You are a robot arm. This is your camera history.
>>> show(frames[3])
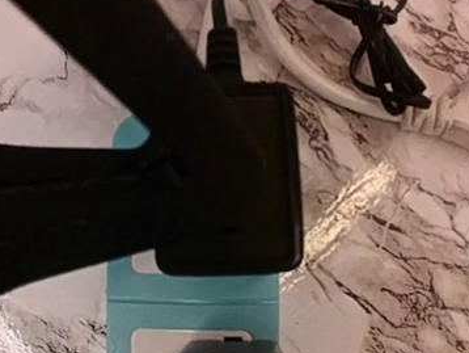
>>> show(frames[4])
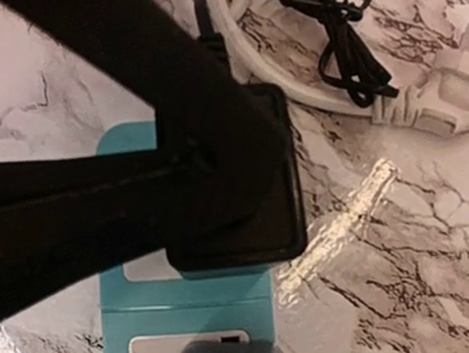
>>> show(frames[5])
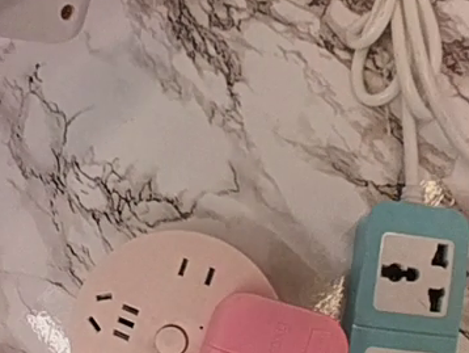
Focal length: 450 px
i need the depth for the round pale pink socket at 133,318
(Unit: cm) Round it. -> About 19 cm
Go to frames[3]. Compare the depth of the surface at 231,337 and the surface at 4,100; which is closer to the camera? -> The surface at 231,337
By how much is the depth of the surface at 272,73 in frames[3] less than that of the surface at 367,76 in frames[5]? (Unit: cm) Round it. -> 7 cm
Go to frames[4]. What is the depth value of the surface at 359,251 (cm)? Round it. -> About 16 cm
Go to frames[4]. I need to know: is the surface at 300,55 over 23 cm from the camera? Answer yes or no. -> No
